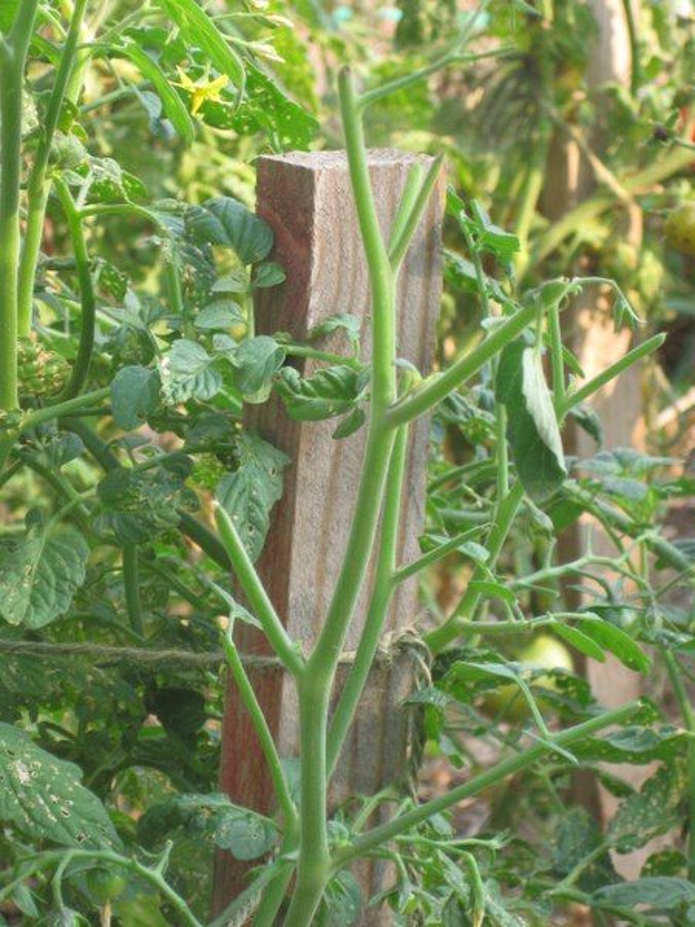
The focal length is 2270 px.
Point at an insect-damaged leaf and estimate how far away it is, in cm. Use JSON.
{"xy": [530, 421], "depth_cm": 56.9}
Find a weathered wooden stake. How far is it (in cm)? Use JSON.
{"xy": [326, 471], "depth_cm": 72.7}
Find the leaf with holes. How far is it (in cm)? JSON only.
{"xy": [210, 824], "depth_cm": 69.0}
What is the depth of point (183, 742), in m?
0.786
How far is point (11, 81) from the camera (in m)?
0.659
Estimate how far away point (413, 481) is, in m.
0.764
